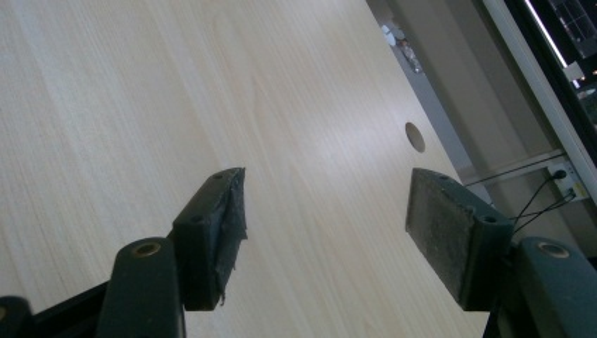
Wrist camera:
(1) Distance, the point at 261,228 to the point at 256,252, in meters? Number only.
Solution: 0.018
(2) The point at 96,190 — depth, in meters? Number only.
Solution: 0.166
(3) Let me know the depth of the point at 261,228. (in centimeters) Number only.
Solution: 22.7
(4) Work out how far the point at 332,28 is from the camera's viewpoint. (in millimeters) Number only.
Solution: 415
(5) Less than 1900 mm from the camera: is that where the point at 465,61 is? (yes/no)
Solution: yes
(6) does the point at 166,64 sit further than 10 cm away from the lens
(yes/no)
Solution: yes
